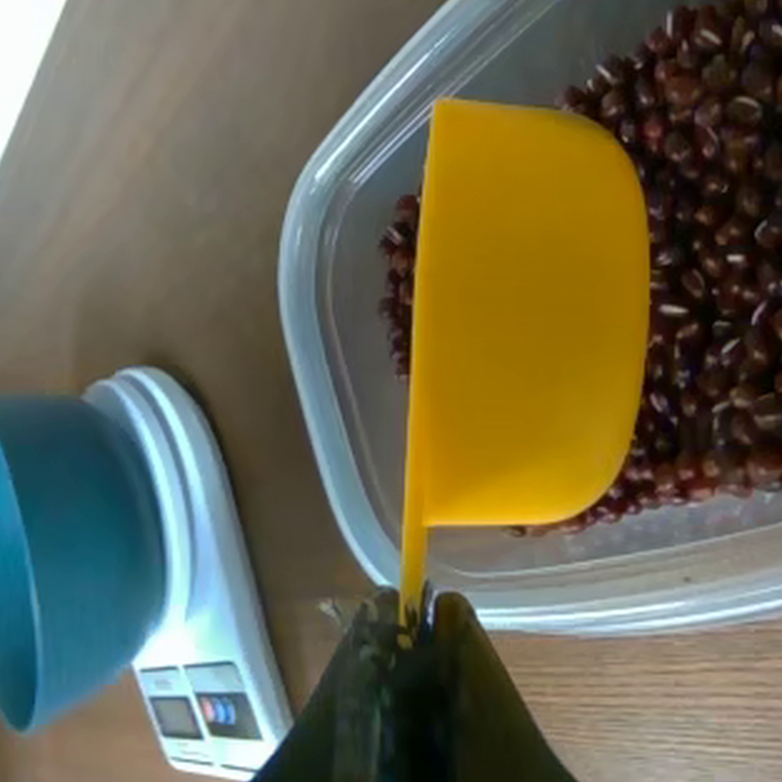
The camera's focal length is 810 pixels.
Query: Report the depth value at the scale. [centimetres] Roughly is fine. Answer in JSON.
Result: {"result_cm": 40}
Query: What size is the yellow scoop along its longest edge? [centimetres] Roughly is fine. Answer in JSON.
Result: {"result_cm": 6}
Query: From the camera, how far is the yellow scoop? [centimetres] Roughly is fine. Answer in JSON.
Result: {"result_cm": 11}
